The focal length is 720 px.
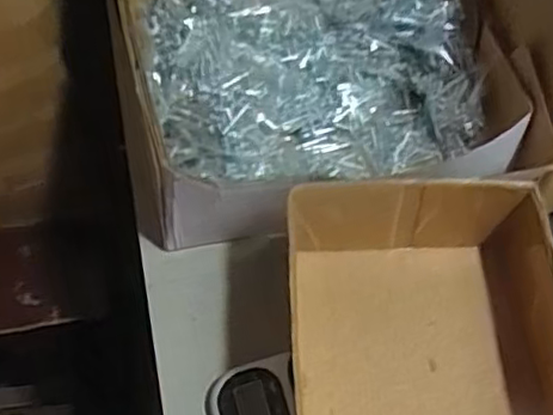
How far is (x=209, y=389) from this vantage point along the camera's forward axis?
19.80 inches

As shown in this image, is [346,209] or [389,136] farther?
[389,136]

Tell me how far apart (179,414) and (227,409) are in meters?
0.034

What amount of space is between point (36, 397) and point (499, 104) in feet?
3.091

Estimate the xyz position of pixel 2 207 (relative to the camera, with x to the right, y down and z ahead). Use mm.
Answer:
(-337, 5, 941)

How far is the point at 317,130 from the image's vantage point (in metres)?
0.636

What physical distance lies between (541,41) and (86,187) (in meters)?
0.593

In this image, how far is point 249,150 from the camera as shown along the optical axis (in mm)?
586

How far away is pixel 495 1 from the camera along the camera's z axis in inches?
22.86

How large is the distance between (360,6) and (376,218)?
20.4 cm

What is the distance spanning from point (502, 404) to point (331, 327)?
129mm

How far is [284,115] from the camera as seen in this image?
0.616 m

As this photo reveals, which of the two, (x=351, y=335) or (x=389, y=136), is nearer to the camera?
(x=351, y=335)

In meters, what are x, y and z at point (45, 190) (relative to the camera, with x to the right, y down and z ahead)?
(-0.283, -0.015, 0.940)

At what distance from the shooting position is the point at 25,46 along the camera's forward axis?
763 mm

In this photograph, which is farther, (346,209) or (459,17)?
(459,17)

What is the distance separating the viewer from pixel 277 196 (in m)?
0.518

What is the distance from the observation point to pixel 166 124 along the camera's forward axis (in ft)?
1.900

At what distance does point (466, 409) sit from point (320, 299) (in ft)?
0.419

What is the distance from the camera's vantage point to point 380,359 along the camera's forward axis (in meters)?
0.485

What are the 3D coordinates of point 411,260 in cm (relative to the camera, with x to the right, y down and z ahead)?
(10.1, 4.0, 53.1)
